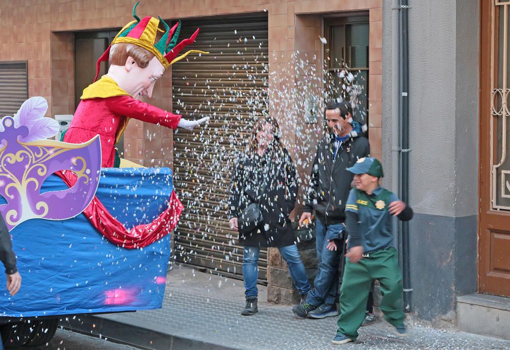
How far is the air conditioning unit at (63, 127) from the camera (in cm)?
1760.9
